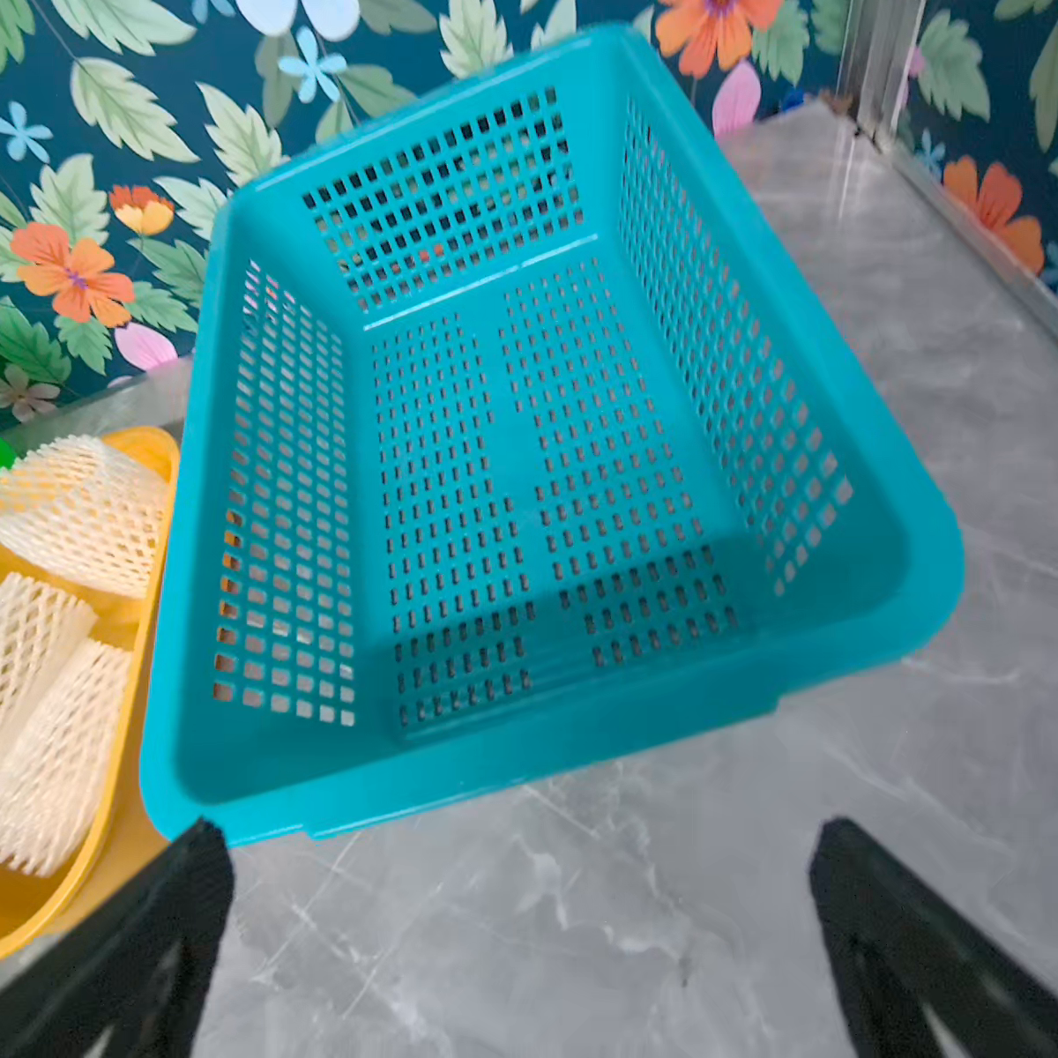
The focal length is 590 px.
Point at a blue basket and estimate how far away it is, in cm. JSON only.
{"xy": [562, 509], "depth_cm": 31.9}
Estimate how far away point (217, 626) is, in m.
0.234
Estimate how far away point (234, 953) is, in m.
0.267
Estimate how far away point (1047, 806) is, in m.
0.212
